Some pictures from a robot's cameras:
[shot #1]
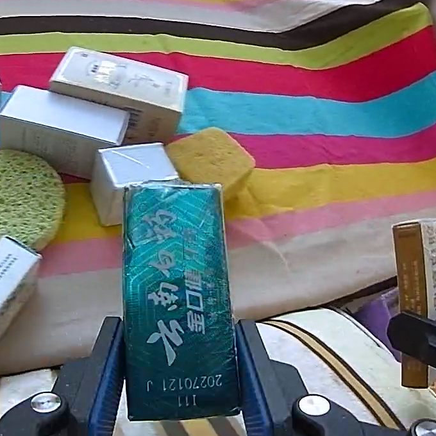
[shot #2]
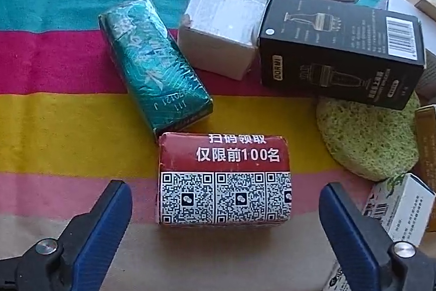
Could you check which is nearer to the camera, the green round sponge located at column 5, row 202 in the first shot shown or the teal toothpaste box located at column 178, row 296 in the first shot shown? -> the teal toothpaste box
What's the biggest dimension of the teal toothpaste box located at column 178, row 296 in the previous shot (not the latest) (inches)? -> 2.7 inches
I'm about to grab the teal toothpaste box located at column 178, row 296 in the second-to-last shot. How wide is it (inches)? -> 1.1 inches
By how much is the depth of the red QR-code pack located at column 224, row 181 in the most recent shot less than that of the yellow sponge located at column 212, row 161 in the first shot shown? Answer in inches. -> 5.7 inches
